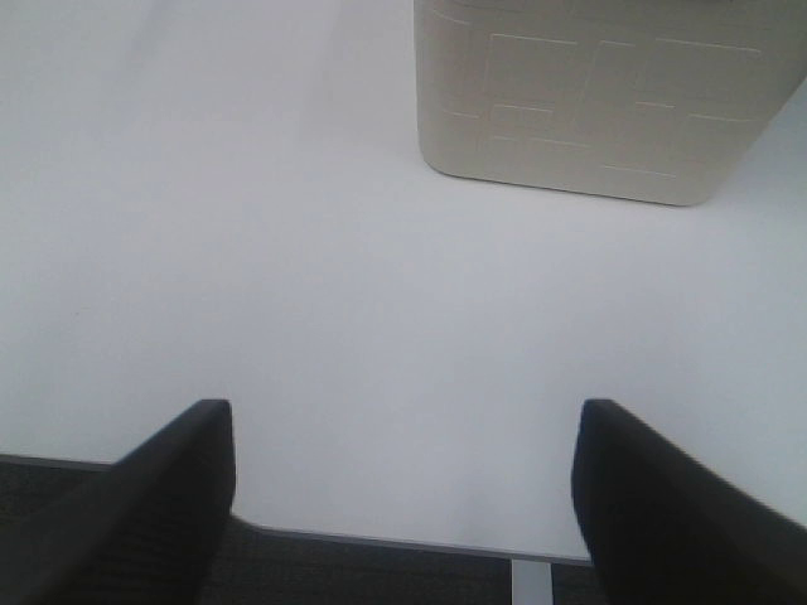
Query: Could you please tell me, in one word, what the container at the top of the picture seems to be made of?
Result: Plastic
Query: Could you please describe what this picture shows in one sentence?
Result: A beige container sits on a white tabletop, with two dark gripper fingers at the lower edge and a dark floor beyond the table's edge.
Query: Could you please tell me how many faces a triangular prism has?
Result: Five faces
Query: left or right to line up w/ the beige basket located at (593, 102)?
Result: right
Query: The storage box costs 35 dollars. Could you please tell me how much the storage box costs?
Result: The storage box costs 35 dollars.
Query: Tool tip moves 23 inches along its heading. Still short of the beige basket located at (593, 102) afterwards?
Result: no
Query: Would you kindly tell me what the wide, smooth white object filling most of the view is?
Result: It appears to be the top of a white table or desk.
